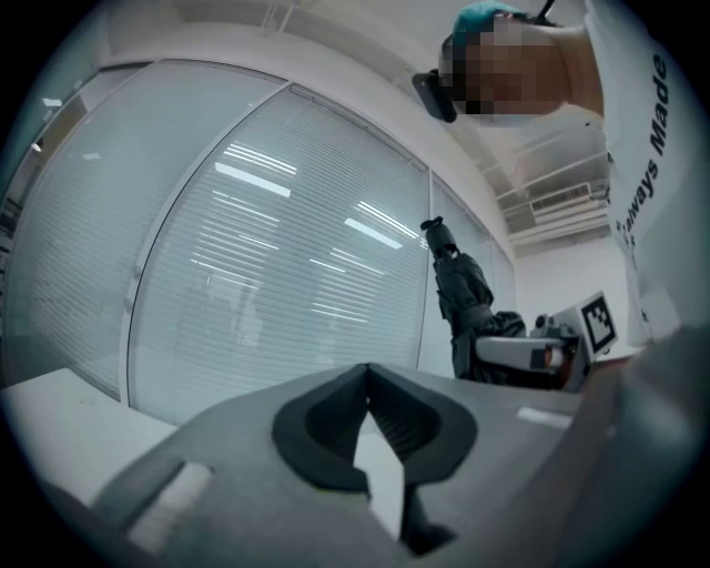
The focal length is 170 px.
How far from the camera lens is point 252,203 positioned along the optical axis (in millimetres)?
571

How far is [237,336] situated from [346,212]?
0.712 m

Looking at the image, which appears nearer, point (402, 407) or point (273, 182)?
point (402, 407)

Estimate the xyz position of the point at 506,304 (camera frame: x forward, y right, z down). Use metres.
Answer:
(1.986, 2.198, 0.312)

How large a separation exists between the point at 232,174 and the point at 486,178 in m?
3.956

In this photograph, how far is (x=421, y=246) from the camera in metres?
1.049

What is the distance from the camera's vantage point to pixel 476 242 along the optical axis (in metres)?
1.615

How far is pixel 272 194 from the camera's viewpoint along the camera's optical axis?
0.616m

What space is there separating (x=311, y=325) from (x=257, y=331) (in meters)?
0.198

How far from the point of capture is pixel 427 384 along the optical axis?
7.1 cm

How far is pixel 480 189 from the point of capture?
2139 mm

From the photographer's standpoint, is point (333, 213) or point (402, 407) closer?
point (402, 407)

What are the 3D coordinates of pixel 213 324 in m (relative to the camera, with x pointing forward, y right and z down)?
(0.451, -0.482, 0.138)

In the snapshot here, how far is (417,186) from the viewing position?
3.845 ft

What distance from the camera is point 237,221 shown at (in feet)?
1.758

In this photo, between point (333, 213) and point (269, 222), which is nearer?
point (269, 222)

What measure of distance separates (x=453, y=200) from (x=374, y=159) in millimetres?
996
